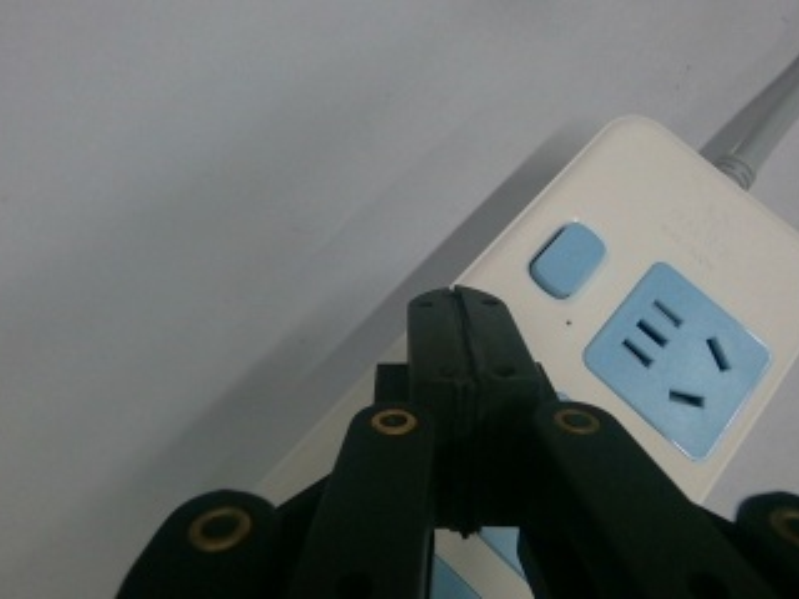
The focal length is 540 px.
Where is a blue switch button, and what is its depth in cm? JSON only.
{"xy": [565, 260], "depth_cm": 12.5}
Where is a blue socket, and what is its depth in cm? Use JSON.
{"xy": [677, 360], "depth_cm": 12.0}
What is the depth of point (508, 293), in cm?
12.2
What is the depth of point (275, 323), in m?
0.143
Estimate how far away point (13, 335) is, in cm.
13.5
